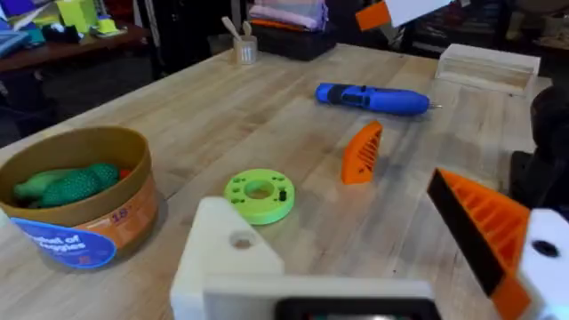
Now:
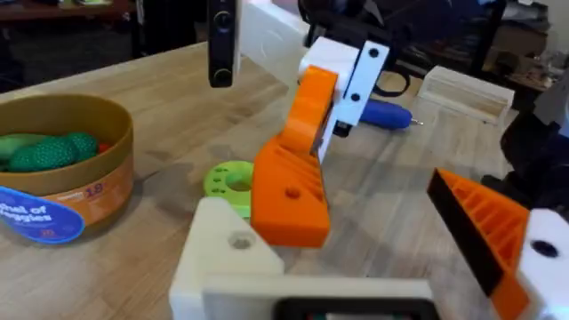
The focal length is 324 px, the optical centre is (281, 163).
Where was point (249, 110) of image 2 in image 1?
[262, 117]
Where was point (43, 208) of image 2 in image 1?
[76, 237]
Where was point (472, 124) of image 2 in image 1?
[497, 98]
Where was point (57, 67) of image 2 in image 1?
[87, 98]
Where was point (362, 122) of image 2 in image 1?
[378, 113]
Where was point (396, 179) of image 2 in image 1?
[417, 167]
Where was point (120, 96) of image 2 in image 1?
[140, 120]
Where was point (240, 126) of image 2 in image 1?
[255, 134]
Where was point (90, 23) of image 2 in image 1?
[111, 52]
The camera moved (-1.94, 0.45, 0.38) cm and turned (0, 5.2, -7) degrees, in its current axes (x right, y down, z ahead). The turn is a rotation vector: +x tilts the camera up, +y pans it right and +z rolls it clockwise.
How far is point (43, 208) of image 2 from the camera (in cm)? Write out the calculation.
In image 1: (76, 237)
Lens distortion: small
Corrected for the turn = (76, 237) rotated by (0, -5.2, 7) degrees = (24, 213)
Disparity in x = 24 - 43 = -19 px
Pixels from centre = 24 - 281 = -257 px
Depth = (focal length · move right - pixels from centre · move ahead) / disparity = (324 · (-1.94) - (-257) · 0.38) / (-19) = (-628.56 - (-97.66)) / (-19) = -530.9 / (-19) = 27.9 cm
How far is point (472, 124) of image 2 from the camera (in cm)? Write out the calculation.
In image 1: (497, 98)
Lens distortion: small
Corrected for the turn = (497, 98) rotated by (0, -5.2, 7) degrees = (463, 125)
Disparity in x = 463 - 472 = -9 px, too small to triangulate
Depth by eye ≈ 70.2 cm
